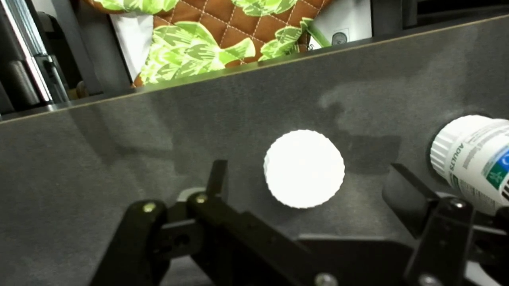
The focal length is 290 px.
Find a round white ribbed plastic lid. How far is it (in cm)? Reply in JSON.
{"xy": [303, 164], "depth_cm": 19.7}
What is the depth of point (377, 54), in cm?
17.9
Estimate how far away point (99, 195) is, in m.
0.204
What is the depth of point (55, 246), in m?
0.217
